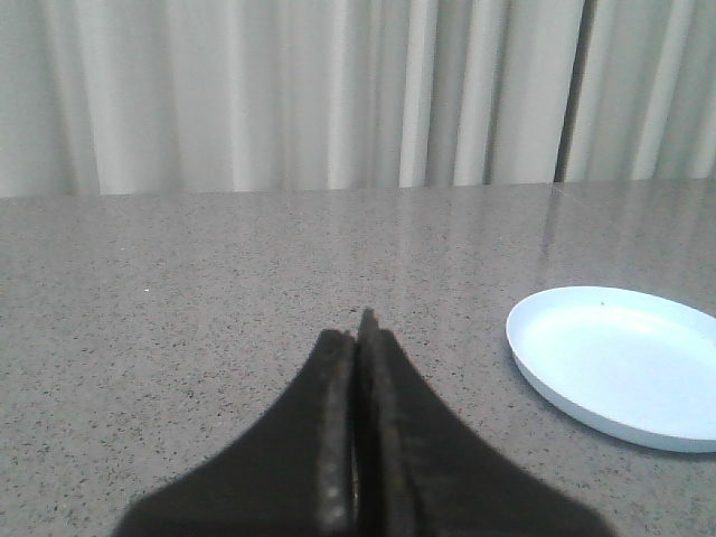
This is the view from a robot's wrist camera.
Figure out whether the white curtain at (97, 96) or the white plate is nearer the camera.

the white plate

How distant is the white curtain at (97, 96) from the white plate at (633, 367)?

0.669 m

